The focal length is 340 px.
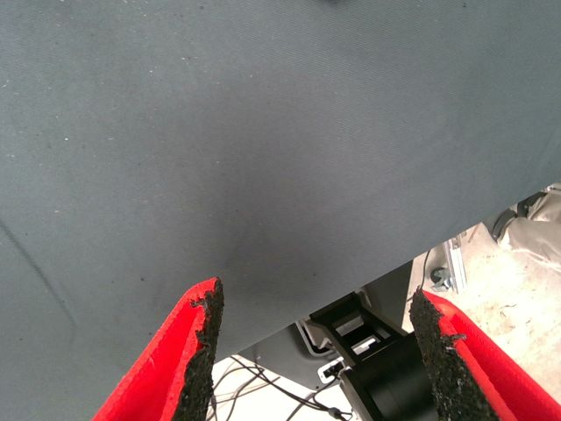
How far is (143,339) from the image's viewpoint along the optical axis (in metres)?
0.215

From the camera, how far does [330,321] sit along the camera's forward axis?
810 millimetres

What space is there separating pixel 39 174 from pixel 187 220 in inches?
3.16

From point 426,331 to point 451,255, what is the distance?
50.44 inches

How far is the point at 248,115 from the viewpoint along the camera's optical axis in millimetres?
200

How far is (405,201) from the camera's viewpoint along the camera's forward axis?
24.1 centimetres

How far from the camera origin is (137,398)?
6.4cm

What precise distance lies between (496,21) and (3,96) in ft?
0.973

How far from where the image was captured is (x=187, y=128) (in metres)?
0.193

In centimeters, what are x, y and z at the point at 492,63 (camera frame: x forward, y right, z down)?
(23.4, 14.2, -10.4)

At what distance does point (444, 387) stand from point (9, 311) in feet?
0.738

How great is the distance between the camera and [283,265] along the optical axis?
0.228 metres

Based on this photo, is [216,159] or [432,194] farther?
[432,194]

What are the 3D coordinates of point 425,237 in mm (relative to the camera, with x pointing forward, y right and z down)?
(252, 103, 17)

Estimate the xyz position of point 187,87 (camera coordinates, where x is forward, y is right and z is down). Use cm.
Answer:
(18.8, -5.5, -7.0)

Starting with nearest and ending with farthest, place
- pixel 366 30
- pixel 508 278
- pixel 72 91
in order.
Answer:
pixel 72 91
pixel 366 30
pixel 508 278

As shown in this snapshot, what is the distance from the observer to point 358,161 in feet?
0.738

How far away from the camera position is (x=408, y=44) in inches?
8.45

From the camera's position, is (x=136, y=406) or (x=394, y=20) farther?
(x=394, y=20)

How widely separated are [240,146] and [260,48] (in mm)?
56

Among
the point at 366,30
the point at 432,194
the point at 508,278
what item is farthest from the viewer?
the point at 508,278

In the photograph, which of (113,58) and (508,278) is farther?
(508,278)

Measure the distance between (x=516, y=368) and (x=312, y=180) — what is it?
6.41 inches
